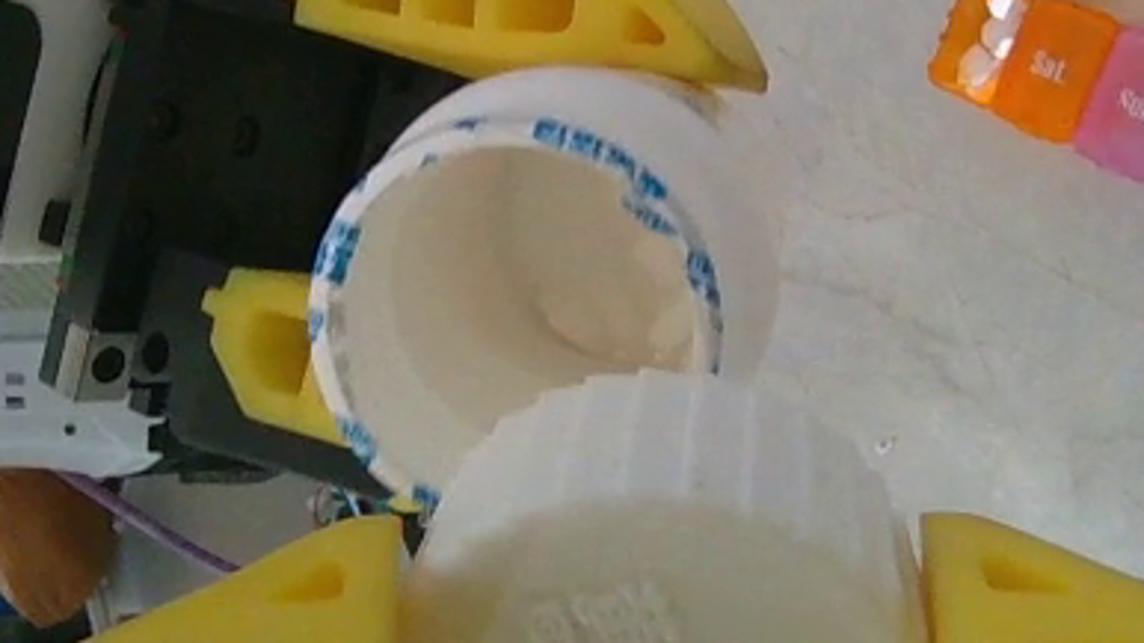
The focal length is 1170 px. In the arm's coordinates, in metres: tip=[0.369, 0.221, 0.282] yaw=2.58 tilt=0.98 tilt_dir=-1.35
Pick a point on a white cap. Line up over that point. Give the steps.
White cap: pixel (674, 626)
Spot straight below the gripper: (648, 594)
Offset right in the image ~ 0.011 m
Offset up in the image ~ 0.000 m
Image right, in the arm's axes = (cos(yaw), sin(yaw)) = (cos(2.58), sin(2.58)) = (-0.846, 0.533)
Image up, in the arm's axes = (-sin(yaw), cos(yaw)) = (-0.533, -0.846)
Move = offset right * image right + offset up * image up = 0.011 * (-0.846, 0.533) + 0.000 * (-0.533, -0.846) = (-0.009, 0.006) m
Target = tip + move = (0.369, 0.221) + (-0.009, 0.006) = (0.360, 0.227) m
Distance to move = sqrt((-0.009)**2 + 0.006**2) = 0.011 m
Lined up already (within 0.02 m)? 0.011 < 0.02, so yes
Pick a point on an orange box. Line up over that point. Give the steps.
Orange box: pixel (1021, 57)
Spot straight below the gripper: (648, 594)
Offset right in the image ~ -0.098 m, after correcting for the viewing angle (in raw pixels, the point is right of the landing spot)
Offset up in the image ~ 0.106 m
Image right, in the arm's axes = (cos(yaw), sin(yaw)) = (cos(2.58), sin(2.58)) = (-0.846, 0.533)
Image up, in the arm's axes = (-sin(yaw), cos(yaw)) = (-0.533, -0.846)
Move = offset right * image right + offset up * image up = -0.098 * (-0.846, 0.533) + 0.106 * (-0.533, -0.846) = (0.026, -0.142) m
Target = tip + move = (0.369, 0.221) + (0.026, -0.142) = (0.395, 0.079) m
Distance to move = sqrt(0.026**2 + (-0.142)**2) = 0.144 m
Lined up already (within 0.02 m)? 0.144 >= 0.02, so no
